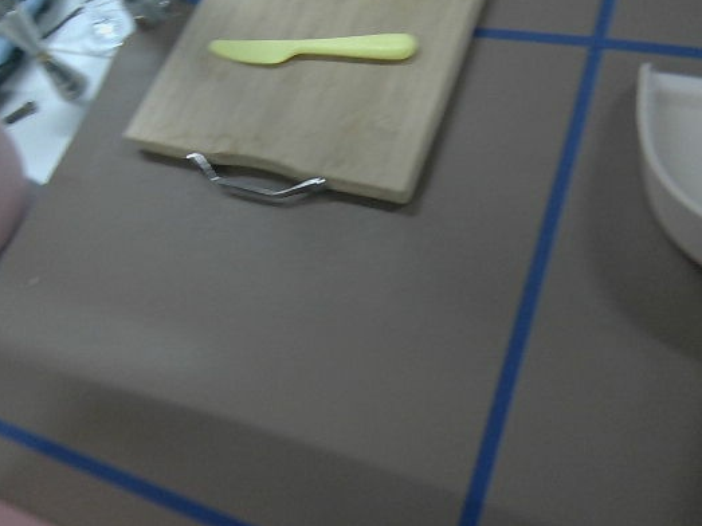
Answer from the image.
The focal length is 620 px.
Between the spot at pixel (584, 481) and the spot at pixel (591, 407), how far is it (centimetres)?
about 4.1 cm
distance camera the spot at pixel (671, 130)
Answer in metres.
about 0.402 m
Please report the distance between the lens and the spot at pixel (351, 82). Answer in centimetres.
about 47.2 cm
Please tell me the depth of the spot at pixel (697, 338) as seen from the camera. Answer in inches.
about 13.4 in
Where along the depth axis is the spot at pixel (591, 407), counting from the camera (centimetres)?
about 34.0 cm
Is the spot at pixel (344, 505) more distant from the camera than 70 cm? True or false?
false
